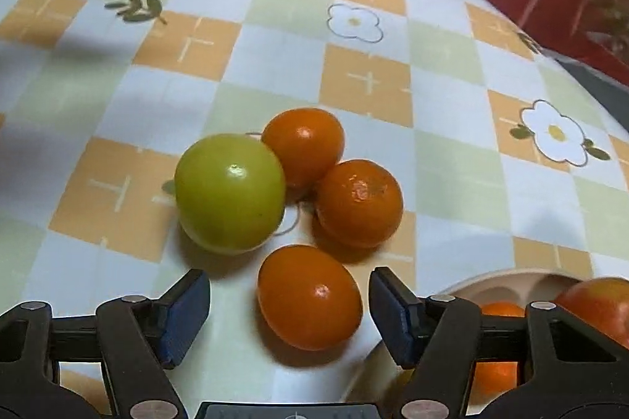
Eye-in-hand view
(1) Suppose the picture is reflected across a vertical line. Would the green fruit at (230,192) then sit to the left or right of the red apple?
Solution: Right.
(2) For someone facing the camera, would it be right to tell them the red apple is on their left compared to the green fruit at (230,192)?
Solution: Yes.
